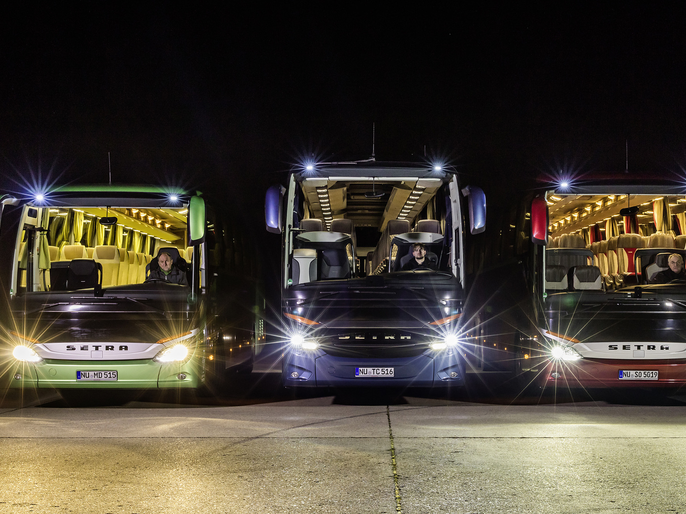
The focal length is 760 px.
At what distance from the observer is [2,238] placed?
11.4 metres

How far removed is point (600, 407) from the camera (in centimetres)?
899

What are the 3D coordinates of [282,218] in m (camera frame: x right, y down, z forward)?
(-0.77, -0.50, 9.68)

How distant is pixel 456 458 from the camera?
19.1ft

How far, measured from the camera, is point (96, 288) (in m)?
9.03

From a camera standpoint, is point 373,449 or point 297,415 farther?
point 297,415

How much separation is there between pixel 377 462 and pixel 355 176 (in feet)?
16.9

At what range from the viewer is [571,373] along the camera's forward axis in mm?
9096

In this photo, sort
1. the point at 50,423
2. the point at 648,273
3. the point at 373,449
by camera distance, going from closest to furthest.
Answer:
1. the point at 373,449
2. the point at 50,423
3. the point at 648,273

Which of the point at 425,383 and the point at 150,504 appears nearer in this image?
the point at 150,504

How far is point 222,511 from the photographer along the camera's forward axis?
443 cm

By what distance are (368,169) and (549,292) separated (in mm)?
2844

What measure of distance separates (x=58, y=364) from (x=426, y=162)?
521 centimetres

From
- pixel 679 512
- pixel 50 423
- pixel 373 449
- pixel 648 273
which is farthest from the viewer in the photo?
pixel 648 273

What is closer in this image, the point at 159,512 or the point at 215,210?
the point at 159,512

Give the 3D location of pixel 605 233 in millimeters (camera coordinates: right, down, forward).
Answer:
(4195, -370, 11975)

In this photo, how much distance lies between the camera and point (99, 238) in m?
10.6

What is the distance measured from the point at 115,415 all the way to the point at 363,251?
490 centimetres

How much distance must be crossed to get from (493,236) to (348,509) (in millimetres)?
8490

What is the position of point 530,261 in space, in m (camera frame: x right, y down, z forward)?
(2.40, 0.05, 9.59)

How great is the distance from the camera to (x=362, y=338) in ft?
29.3

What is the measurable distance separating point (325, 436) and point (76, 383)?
138 inches

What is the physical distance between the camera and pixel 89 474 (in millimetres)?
5348
